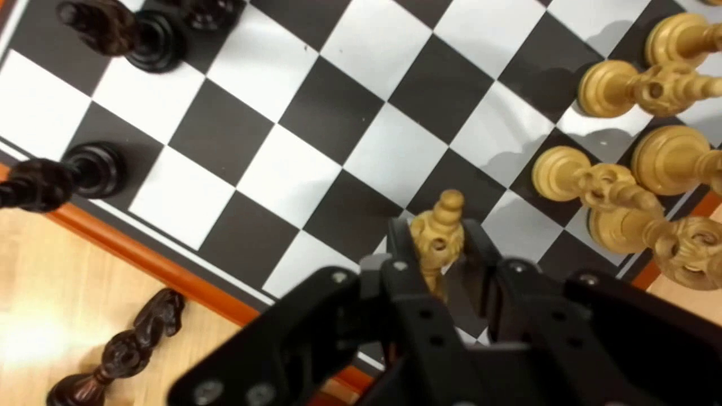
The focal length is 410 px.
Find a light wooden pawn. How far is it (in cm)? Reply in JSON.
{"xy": [567, 179], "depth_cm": 20.0}
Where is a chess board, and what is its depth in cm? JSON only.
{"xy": [359, 105], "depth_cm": 20.6}
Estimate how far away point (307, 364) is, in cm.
10.0
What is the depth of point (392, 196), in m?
0.22
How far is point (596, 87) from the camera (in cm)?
19.9
